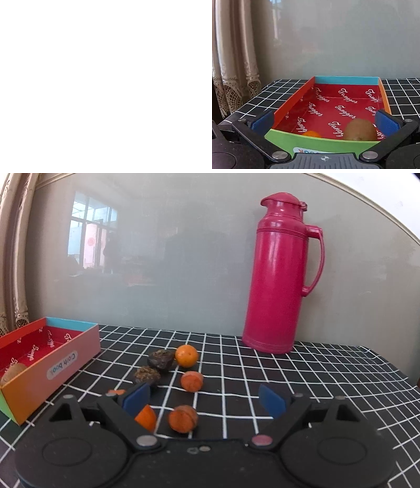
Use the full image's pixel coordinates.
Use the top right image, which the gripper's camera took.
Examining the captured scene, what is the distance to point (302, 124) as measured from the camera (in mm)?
285

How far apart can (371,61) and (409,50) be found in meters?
0.155

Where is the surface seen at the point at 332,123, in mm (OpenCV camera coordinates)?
(30, 74, 282)

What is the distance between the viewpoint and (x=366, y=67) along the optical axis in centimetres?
53.5

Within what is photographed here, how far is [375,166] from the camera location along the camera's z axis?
0.175 ft

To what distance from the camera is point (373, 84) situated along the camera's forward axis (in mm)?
351

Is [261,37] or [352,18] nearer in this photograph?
[352,18]

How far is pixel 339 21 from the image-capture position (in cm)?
50.9

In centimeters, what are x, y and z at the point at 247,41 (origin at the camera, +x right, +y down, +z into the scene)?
(-26.9, -16.5, 54.1)

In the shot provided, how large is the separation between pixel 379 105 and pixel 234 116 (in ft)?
1.102

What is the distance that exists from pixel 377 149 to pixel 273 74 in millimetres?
622

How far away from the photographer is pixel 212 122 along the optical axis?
83mm

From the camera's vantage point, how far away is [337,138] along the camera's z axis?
238 millimetres

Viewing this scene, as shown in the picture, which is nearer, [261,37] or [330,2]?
[330,2]

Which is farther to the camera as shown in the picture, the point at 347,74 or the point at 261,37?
the point at 261,37

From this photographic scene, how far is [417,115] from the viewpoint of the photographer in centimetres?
26.3

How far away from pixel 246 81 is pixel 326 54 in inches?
13.66
